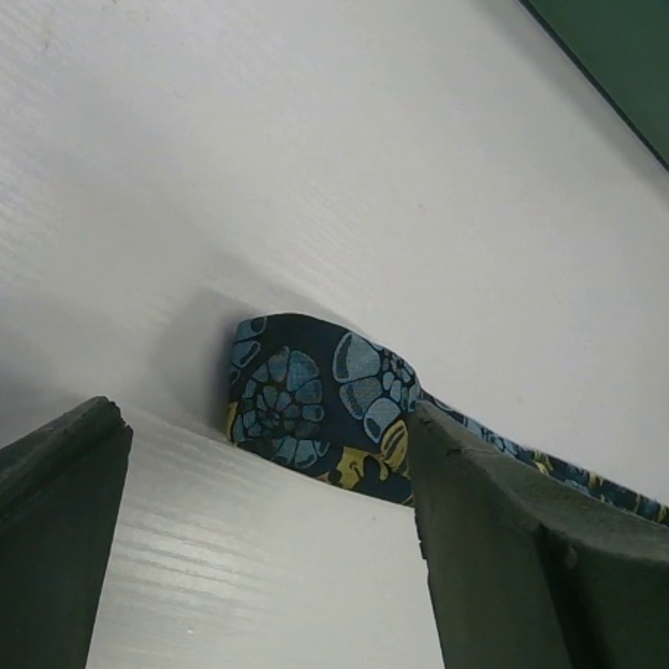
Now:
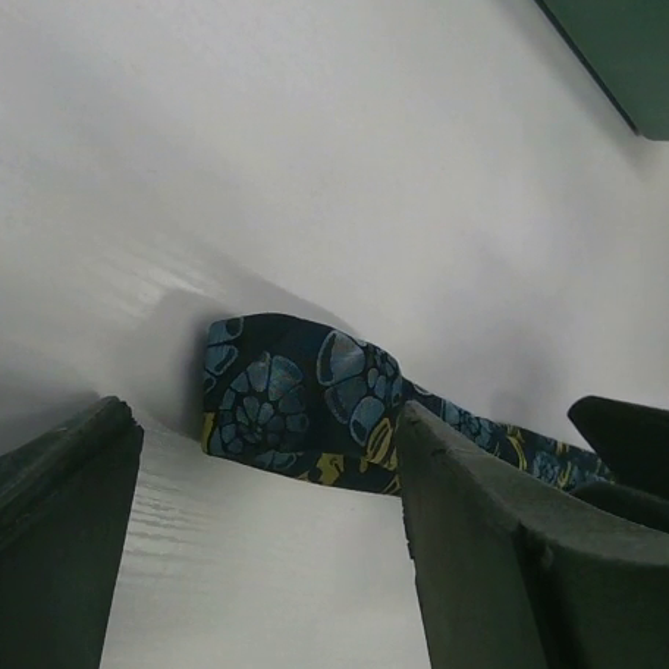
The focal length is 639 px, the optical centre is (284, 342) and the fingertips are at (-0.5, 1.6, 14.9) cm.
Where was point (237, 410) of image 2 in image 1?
[257, 398]
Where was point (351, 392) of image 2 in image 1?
[366, 391]
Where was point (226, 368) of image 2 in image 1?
[249, 361]
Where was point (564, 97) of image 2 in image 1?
[589, 133]
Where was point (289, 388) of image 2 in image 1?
[306, 380]
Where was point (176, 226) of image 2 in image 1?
[209, 234]
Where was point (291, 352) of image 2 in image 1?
[308, 348]
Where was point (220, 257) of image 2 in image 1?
[248, 264]
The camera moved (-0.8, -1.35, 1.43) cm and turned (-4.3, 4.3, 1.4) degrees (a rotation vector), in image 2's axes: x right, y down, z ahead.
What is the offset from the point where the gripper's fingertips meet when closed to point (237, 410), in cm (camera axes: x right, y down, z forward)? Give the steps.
Same point in image 1: (257, 398)
Lens distortion: small
Without the rotation = (257, 398) rotated by (4.3, -4.3, -1.4) degrees = (210, 351)
Disparity in y = 351 − 410 = -59 px
Pixels from centre = 351 − 342 = 9 px
Depth = (focal length × move down − pixels from centre × move ahead) / disparity = (639 × (-1.35) − 9 × 1.43) / (-59) = (-862.65 − 12.87) / (-59) = -875.52 / (-59) = 14.8 cm
Right of the camera = (x − centre x) × depth / focal length = (237 − 284) × 14.8 / 639 = -1.1 cm
Down from the camera = (y − centre y) × depth / focal length = (410 − 342) × 14.8 / 639 = 1.6 cm
From the fingertips = (right, down, depth) − fingertips = (-1.1, 1.6, 14.8) − (-0.5, 1.6, 14.9) = (-0.6, 0.0, -0.1) cm
Between the fingers? yes
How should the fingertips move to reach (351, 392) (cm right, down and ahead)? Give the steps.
Same point in image 1: (366, 391)
Lens distortion: small
Without the rotation = (366, 391) rotated by (4.3, -4.3, -1.4) degrees = (318, 341)
Disparity in y = 341 − 392 = -51 px
Pixels from centre = 341 − 342 = -1 px
Depth = (focal length × move down − pixels from centre × move ahead) / disparity = (639 × (-1.35) − (-1) × 1.43) / (-51) = (-862.65 − (-1.43)) / (-51) = -861.22 / (-51) = 16.9 cm
Right of the camera = (x − centre x) × depth / focal length = (351 − 284) × 16.9 / 639 = 1.8 cm
Down from the camera = (y − centre y) × depth / focal length = (392 − 342) × 16.9 / 639 = 1.3 cm
From the fingertips = (right, down, depth) − fingertips = (1.8, 1.3, 16.9) − (-0.5, 1.6, 14.9) = (2.3, -0.3, 2.0) cm
Between the fingers? maybe
